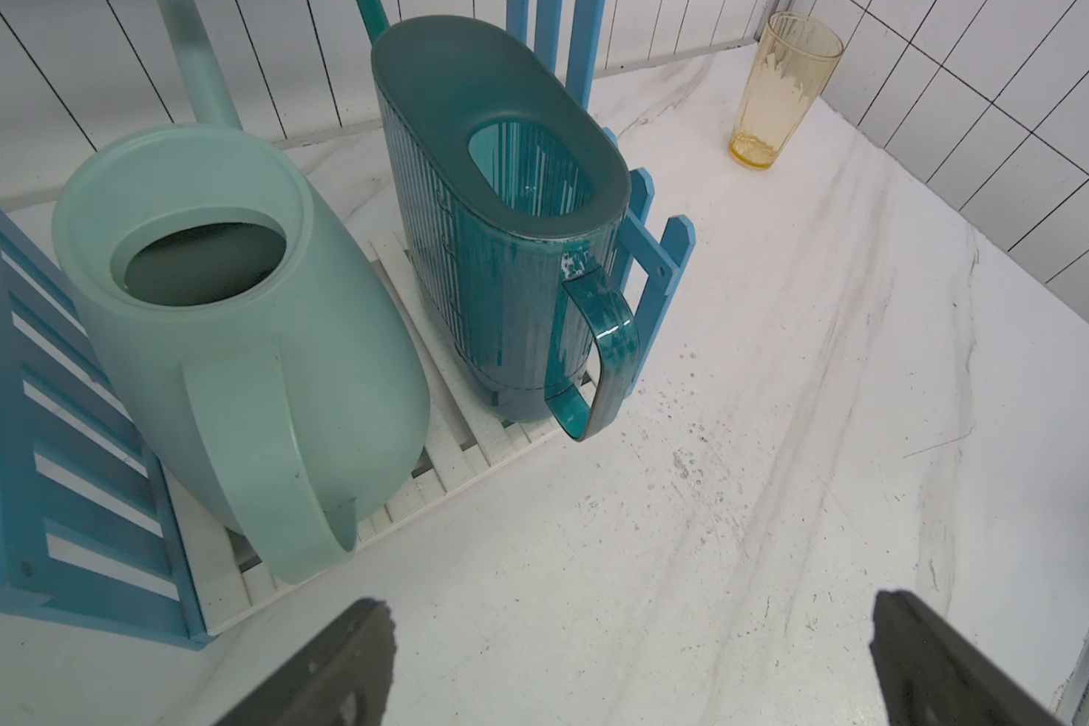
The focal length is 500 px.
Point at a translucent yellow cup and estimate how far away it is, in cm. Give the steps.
Position in the image: (800, 48)
Edges: (748, 77), (810, 105)
Size in the image = √((810 − 748)² + (105 − 77)²) = 68 px
Real size ≈ 6.8 cm
Distance from the camera = focal length × real size / size in the image = 500 × 6.8 / 68 = 50.0 cm
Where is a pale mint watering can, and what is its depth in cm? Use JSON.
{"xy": [248, 335], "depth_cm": 18.0}
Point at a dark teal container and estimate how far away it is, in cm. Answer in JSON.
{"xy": [509, 171], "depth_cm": 25.6}
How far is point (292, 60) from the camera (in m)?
0.428
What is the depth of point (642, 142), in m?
0.572
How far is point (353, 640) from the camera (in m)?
0.086
